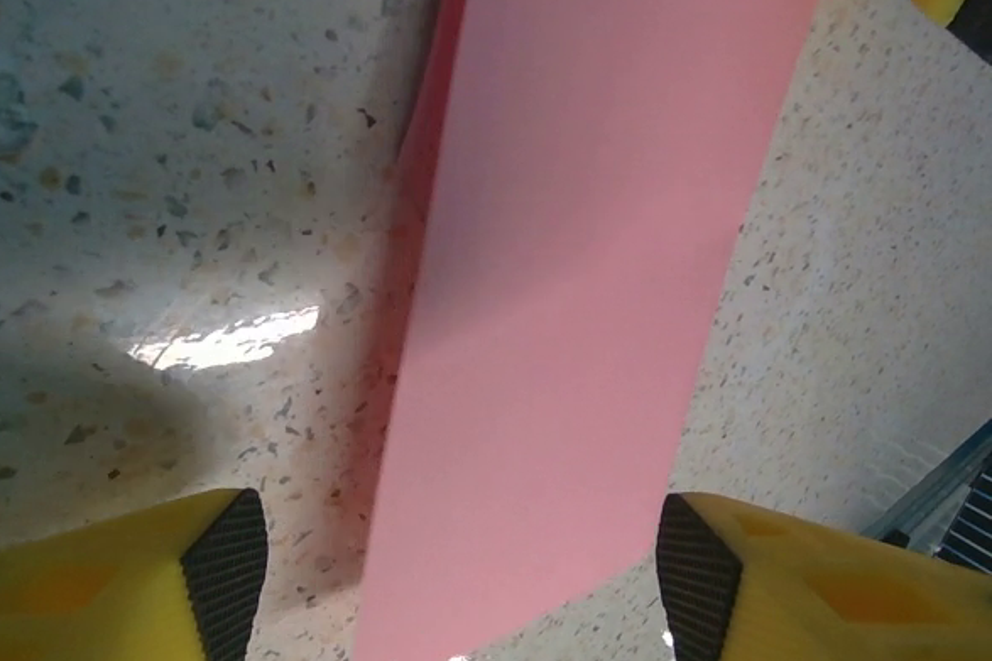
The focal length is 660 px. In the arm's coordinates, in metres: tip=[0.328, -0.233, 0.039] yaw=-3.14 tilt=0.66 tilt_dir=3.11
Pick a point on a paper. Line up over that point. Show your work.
Paper: pixel (587, 266)
Going straight down, the gripper lands at: (360, 419)
Offset right in the image: about 0.051 m
Offset up in the image: about 0.014 m
Image right, in the arm's axes = (cos(yaw), sin(yaw)) = (cos(-3.14), sin(-3.14)) = (-1.000, -0.002)
Image up, in the arm's axes = (-sin(yaw), cos(yaw)) = (0.002, -1.000)
Move = offset right * image right + offset up * image up = 0.051 * (-1.000, -0.002) + 0.014 * (0.002, -1.000) = (-0.051, -0.014) m
New position = tip + move = (0.328, -0.233) + (-0.051, -0.014) = (0.277, -0.247) m
Distance to move = sqrt((-0.051)^2 + (-0.014)^2) = 0.053 m
Already lined up (within 0.02 m)? 0.053 >= 0.02, so no
